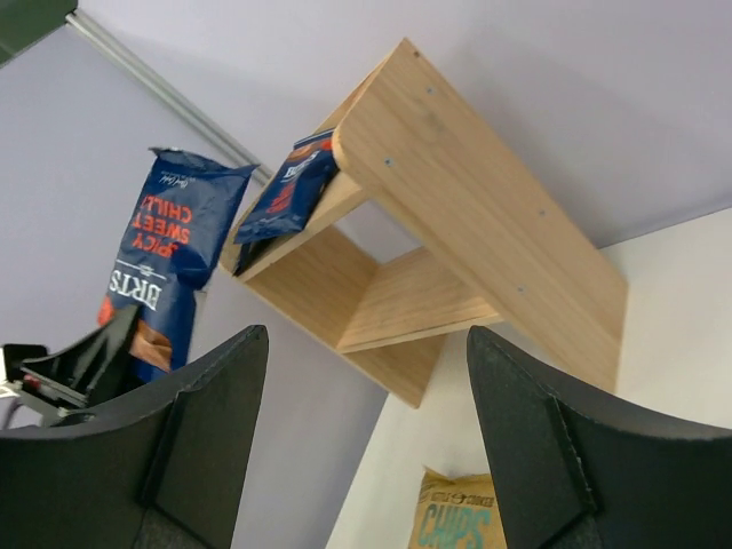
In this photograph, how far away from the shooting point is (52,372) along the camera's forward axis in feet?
1.204

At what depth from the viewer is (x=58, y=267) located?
2.407 feet

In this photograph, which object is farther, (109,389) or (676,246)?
(676,246)

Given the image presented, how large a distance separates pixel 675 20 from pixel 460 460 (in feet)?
2.107

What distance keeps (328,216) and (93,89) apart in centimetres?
64.5

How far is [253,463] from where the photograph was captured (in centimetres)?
82.7

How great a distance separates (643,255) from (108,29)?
40.07 inches

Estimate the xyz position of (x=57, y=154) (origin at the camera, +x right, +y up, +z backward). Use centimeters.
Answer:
(-54.4, 21.7, -77.0)

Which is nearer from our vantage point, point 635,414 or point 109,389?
point 635,414

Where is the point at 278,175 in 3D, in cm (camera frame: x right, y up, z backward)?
(-13.3, 15.1, -64.9)

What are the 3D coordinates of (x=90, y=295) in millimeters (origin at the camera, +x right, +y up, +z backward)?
(-472, -27, -749)

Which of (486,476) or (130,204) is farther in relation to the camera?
(130,204)

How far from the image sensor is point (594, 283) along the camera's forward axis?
60.9cm

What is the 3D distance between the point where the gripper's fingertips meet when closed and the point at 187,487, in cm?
7.5

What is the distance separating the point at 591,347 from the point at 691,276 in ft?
0.577

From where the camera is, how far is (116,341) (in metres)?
0.355

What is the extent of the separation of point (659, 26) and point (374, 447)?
804mm

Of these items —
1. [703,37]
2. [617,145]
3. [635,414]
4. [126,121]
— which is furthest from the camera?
[126,121]

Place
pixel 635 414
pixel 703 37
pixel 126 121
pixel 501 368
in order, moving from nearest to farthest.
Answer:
pixel 635 414 < pixel 501 368 < pixel 703 37 < pixel 126 121

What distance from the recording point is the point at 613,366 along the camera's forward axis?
588 mm

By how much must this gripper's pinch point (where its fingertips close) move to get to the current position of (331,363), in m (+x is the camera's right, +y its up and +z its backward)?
(-0.083, -0.161, -0.819)

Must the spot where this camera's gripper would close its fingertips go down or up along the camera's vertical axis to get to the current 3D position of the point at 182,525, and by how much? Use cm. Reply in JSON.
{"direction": "down", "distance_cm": 2.7}

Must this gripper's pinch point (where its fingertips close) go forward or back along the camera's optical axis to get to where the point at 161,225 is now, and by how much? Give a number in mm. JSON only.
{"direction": "forward", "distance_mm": 212}

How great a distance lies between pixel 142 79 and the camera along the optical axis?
85.8 centimetres

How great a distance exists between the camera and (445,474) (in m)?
0.709

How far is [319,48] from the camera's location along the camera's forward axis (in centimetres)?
69.0

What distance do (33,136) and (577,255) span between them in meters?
0.893
